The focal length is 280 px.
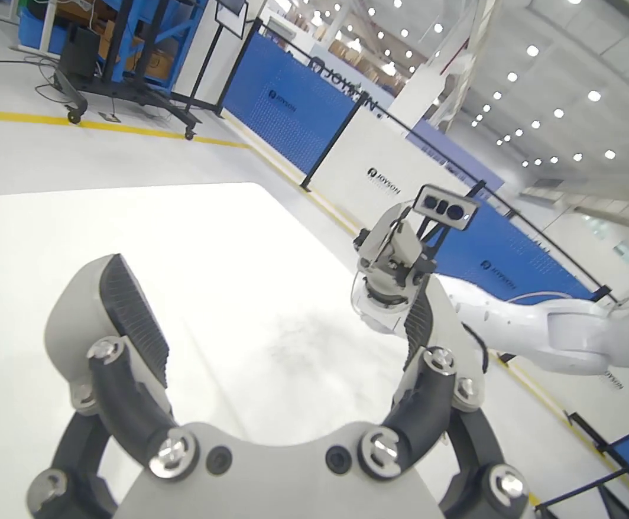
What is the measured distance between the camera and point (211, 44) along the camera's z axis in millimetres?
2500

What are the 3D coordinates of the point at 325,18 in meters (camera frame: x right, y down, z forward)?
(0.238, -5.025, 5.797)

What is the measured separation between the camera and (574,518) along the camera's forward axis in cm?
179.3

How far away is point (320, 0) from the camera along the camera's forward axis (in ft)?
17.66

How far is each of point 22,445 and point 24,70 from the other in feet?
8.97

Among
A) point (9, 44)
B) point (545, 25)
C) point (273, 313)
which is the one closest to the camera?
point (273, 313)

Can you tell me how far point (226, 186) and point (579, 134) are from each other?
22.529ft

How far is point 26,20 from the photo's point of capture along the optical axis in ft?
5.95

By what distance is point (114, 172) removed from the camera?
1.50 meters

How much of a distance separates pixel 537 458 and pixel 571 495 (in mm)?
768

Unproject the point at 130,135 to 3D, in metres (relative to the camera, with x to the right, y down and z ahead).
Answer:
(-1.321, -0.902, 1.899)

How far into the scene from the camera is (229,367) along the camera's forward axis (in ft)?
1.04

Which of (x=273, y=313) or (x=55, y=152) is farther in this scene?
(x=55, y=152)

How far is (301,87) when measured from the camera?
3.04m

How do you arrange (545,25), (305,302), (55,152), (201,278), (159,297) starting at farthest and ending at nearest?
1. (545,25)
2. (55,152)
3. (305,302)
4. (201,278)
5. (159,297)

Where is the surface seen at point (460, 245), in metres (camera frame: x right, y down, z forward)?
(1.510, -0.148, 3.051)

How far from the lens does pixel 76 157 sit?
1.39 meters

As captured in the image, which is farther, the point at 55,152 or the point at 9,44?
the point at 9,44

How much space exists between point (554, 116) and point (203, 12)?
6.06 m

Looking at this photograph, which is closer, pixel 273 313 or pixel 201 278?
pixel 201 278

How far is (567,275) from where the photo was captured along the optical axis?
277.6 centimetres

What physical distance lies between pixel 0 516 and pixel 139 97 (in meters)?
2.73

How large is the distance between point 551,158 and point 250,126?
6373 millimetres
